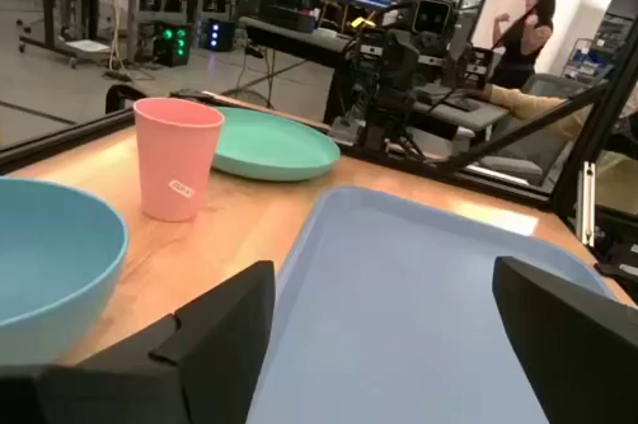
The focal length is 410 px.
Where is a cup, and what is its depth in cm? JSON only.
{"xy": [182, 146], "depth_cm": 37.5}
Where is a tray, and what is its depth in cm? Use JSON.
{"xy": [392, 353], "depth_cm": 33.0}
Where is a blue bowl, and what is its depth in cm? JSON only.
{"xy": [29, 238], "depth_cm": 28.5}
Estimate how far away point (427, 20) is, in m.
0.565
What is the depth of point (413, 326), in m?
0.367
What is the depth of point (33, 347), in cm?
19.9
